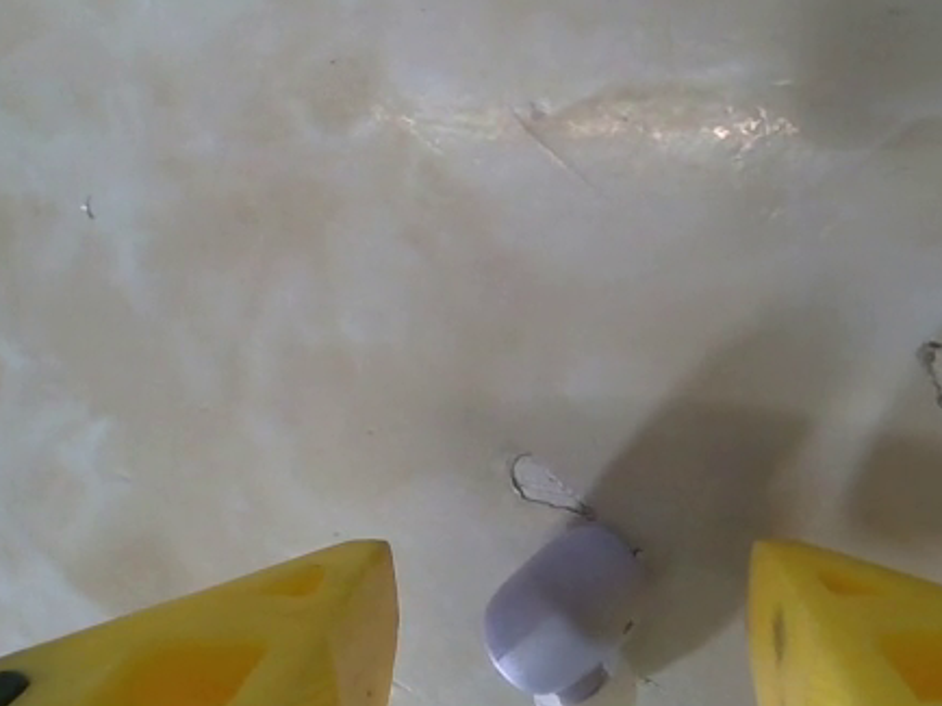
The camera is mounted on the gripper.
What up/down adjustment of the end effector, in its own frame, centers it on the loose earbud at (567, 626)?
Down: 6 mm
